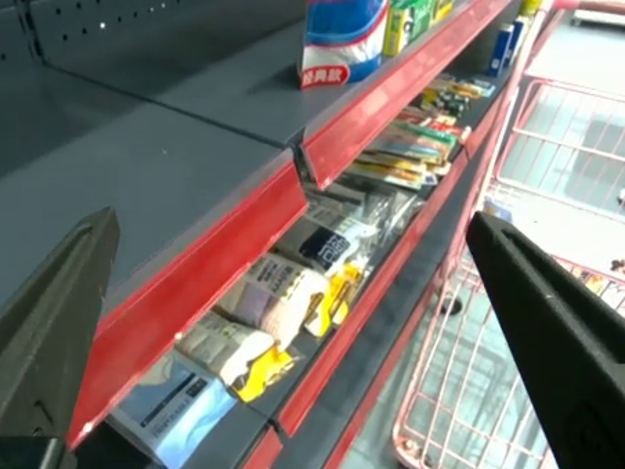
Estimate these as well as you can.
* **the grey shelf at [166, 154] depth:** 318 millimeters
* **proximity winner the surface at [368, 466] vs the surface at [314, 172]:** the surface at [314, 172]
* **camera-to-surface at [589, 28] distance:** 3579 millimeters
* **the surface at [473, 376] camera distance:** 1280 millimeters
* **range to the surface at [418, 67]:** 502 millimeters
